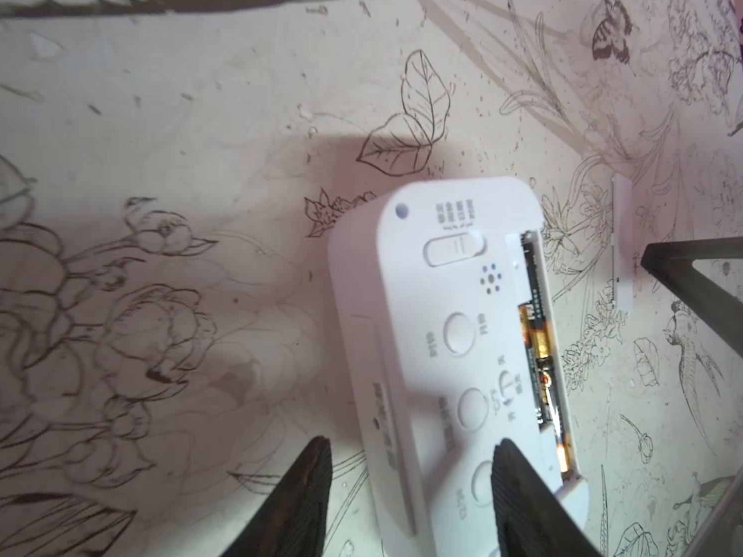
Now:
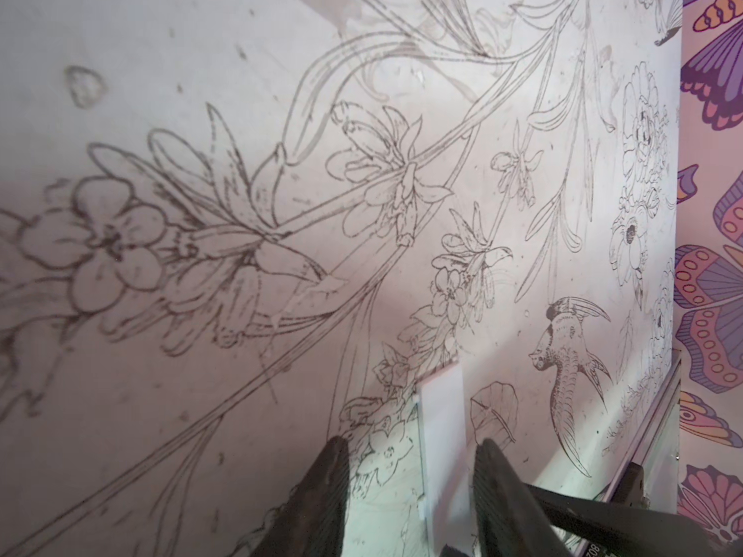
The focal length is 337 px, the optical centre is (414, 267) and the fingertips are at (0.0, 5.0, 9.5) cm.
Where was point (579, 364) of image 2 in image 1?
[697, 353]
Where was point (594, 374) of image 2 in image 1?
[709, 367]
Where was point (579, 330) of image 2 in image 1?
[694, 328]
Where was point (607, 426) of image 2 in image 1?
[725, 419]
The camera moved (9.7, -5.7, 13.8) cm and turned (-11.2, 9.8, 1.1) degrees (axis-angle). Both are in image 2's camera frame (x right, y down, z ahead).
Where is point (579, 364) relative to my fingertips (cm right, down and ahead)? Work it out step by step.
Same point in image 1: (697, 353)
Lens distortion: small
Without the rotation = (697, 353) rotated by (11.2, -9.8, -1.1) degrees = (605, 275)
Disparity in y = 275 - 364 = -89 px
Pixels from centre = 275 - 267 = 8 px
Depth = (focal length * move down - pixels from centre * move ahead) / disparity = (337 * (-5.7) - 8 * 13.8) / (-89) = (-1920.9 - 110.4) / (-89) = -2031.3 / (-89) = 22.8 cm
Right of the camera ≈ 11.2 cm
Down from the camera ≈ 6.2 cm
Offset = (right, down, depth) - fingertips = (11.2, 6.2, 22.8) - (0.0, 5.0, 9.5) = (11.2, 1.2, 13.3) cm
Between the fingers? no
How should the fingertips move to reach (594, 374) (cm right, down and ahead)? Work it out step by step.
Same point in image 1: (709, 367)
Lens distortion: small
Without the rotation = (709, 367) rotated by (11.2, -9.8, -1.1) degrees = (613, 287)
Disparity in y = 287 - 374 = -87 px
Pixels from centre = 287 - 267 = 20 px
Depth = (focal length * move down - pixels from centre * move ahead) / disparity = (337 * (-5.7) - 20 * 13.8) / (-87) = (-1920.9 - 276) / (-87) = -2196.9 / (-87) = 25.3 cm
Right of the camera ≈ 13.6 cm
Down from the camera ≈ 7.5 cm
Offset = (right, down, depth) - fingertips = (13.6, 7.5, 25.3) - (0.0, 5.0, 9.5) = (13.6, 2.5, 15.8) cm
Between the fingers? no
